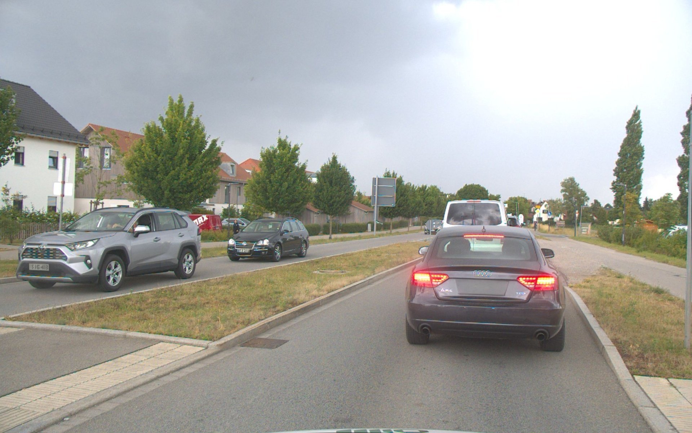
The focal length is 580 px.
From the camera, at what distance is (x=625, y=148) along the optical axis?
7227 centimetres

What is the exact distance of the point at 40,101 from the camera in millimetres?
41834

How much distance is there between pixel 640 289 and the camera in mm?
12522

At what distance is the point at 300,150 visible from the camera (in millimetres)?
39528

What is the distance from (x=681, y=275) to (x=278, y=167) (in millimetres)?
25590

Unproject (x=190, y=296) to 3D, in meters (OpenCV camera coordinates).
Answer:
(-2.80, 1.38, 10.13)

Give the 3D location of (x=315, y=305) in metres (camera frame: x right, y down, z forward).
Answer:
(-0.60, 1.48, 9.76)

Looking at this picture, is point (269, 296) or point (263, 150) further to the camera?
point (263, 150)

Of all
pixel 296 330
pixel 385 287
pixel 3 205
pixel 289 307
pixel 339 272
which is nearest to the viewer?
pixel 296 330

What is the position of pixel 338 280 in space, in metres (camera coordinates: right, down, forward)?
(-0.30, 1.44, 12.98)

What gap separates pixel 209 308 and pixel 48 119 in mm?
36763

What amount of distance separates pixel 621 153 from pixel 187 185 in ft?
209

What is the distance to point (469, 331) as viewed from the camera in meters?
6.05

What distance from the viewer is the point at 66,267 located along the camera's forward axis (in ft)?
36.0

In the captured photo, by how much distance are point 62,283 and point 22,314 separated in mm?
2950

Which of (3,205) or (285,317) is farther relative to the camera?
(3,205)

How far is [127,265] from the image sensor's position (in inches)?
468

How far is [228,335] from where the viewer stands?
715 cm

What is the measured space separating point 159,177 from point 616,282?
751 inches

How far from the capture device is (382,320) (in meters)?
8.71

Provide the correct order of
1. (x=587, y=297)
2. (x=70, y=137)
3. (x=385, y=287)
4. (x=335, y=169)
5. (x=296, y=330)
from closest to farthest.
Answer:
(x=296, y=330), (x=587, y=297), (x=385, y=287), (x=70, y=137), (x=335, y=169)

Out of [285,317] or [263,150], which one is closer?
[285,317]

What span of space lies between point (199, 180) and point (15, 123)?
1069cm
